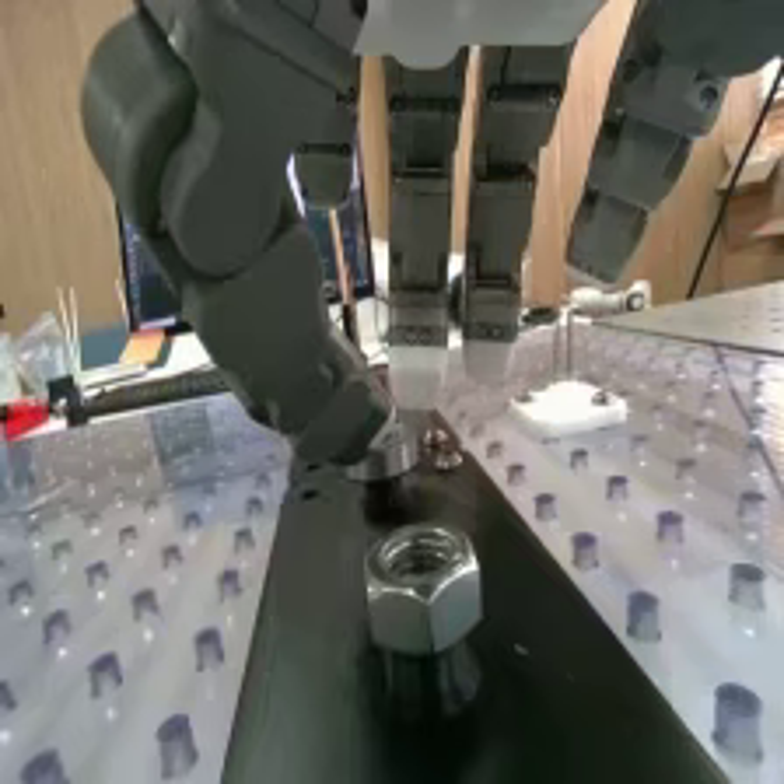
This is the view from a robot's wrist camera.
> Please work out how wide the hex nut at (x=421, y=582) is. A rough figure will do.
Close to 0.02m.
